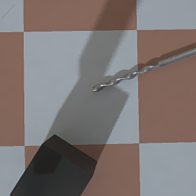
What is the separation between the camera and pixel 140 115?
0.15 meters

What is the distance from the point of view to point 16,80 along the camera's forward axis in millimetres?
153

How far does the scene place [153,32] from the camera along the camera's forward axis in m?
0.15

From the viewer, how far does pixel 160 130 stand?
0.491 feet

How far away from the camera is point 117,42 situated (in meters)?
0.15

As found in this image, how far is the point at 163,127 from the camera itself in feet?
0.49

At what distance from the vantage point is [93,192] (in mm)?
153

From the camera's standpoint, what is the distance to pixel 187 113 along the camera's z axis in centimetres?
14.8

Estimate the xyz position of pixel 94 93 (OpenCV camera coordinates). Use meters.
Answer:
(-0.001, -0.002, 0.151)

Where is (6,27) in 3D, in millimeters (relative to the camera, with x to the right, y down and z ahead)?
(-42, -33, 153)
